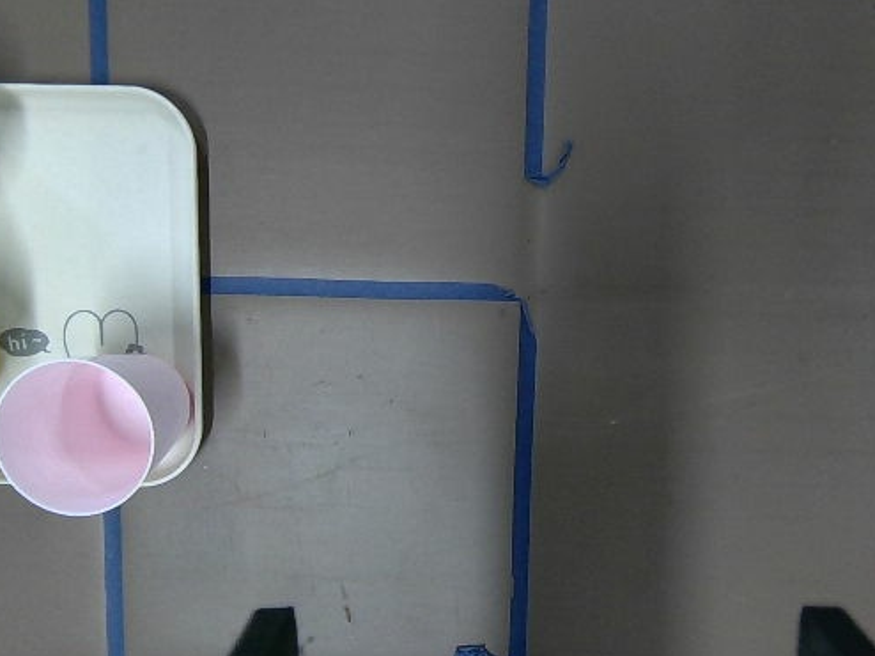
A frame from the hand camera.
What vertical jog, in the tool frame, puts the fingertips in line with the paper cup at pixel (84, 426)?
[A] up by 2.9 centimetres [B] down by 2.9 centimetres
B
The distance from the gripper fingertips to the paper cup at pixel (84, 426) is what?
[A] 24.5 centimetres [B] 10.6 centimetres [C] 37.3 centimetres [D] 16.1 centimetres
C
